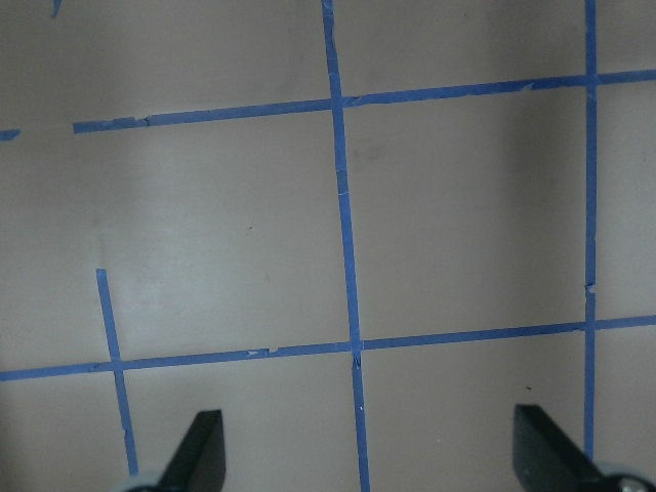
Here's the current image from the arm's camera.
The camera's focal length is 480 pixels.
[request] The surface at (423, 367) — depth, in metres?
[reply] 0.491
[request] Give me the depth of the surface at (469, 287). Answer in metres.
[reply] 0.476
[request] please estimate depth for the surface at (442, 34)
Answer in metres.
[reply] 0.433
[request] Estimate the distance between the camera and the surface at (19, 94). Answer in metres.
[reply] 0.442
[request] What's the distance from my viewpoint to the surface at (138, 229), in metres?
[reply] 0.465
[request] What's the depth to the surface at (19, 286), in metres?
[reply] 0.475
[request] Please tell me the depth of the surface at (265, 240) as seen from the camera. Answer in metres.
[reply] 0.467
